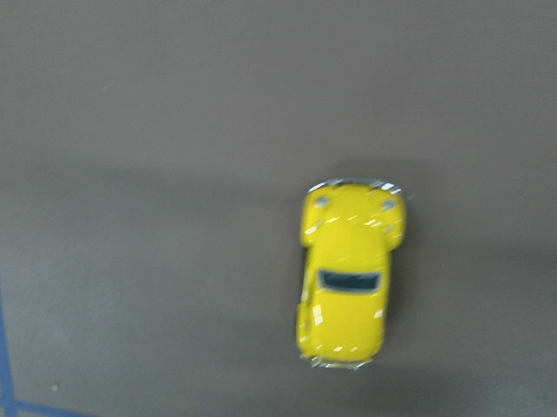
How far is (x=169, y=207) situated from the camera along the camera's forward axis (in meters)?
0.224

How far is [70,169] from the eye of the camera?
0.220m

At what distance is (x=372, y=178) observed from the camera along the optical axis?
20.9 centimetres

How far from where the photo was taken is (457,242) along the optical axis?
0.220m

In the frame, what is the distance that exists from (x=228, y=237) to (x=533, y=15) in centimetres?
18.0

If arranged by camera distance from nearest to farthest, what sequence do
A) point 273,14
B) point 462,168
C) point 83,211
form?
point 273,14 < point 462,168 < point 83,211

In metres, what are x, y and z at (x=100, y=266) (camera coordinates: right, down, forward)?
(-0.107, 0.034, 0.244)

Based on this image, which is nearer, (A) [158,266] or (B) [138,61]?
(B) [138,61]

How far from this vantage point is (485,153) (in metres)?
0.200

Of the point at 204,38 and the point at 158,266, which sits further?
the point at 158,266

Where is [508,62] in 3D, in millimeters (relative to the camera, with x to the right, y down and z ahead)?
(104, -67, 182)

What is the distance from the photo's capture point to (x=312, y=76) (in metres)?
0.191

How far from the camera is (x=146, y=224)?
0.754 feet

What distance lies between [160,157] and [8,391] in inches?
8.88

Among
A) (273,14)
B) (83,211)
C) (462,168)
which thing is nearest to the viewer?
(273,14)

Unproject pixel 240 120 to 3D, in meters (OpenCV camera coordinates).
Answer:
(-0.019, -0.045, 0.202)

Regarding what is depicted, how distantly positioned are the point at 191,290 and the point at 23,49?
15.5cm

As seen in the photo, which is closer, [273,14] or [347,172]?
[273,14]

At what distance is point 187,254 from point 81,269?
6.8 cm

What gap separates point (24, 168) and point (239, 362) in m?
0.174

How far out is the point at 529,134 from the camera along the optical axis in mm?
194

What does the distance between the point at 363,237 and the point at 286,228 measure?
0.045m

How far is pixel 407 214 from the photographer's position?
0.215 meters
